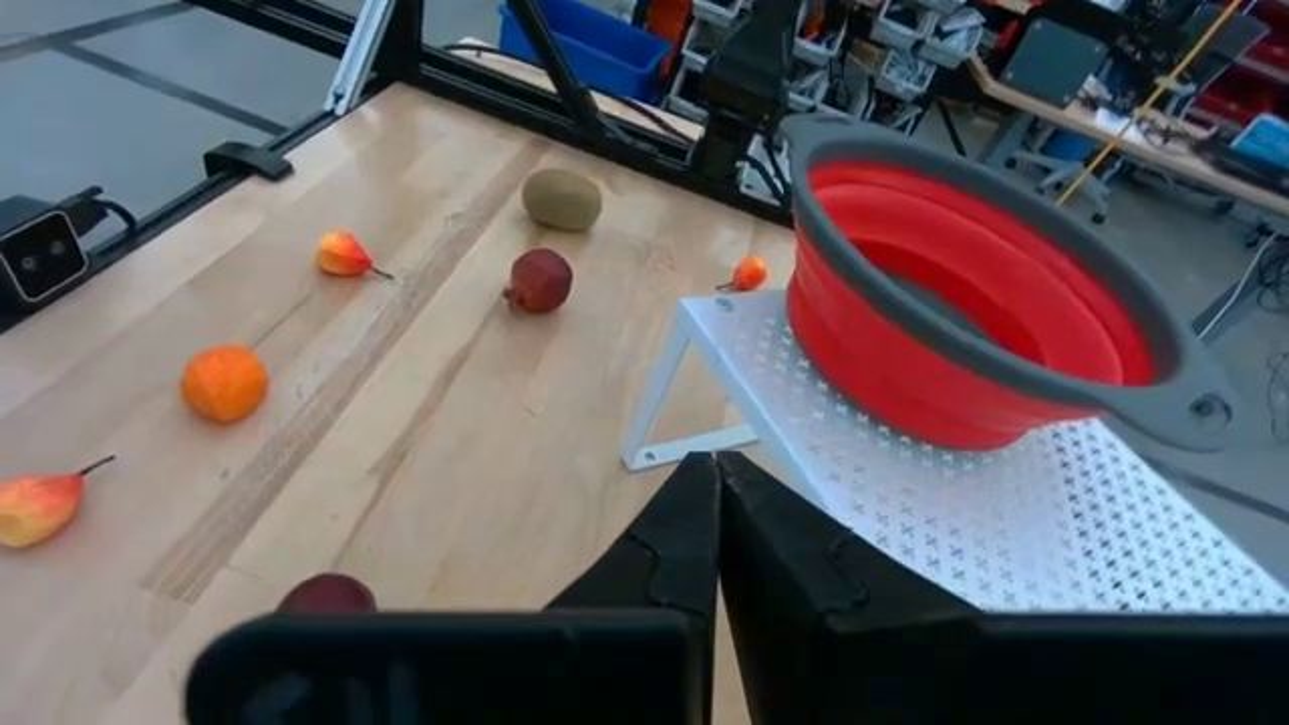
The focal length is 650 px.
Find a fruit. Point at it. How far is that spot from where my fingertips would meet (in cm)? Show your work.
Where the fingertips would meet: at (710, 476), depth ≈ 10.9 cm
Fruit: at (226, 375), depth ≈ 35.5 cm
Ahead = object depth - fingertip depth = 35.5 - 10.9 = 24.6 cm
Right of the fingertips ≈ -24.2 cm
Down from the fingertips ≈ -1.3 cm
Straight-line distance = sqrt(ahead^2 + right^2 + down^2) = sqrt(24.6^2 + (-24.2)^2 + (-1.3)^2) = 34.5 cm
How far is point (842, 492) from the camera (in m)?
0.276
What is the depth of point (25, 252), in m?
0.358
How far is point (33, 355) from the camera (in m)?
0.358
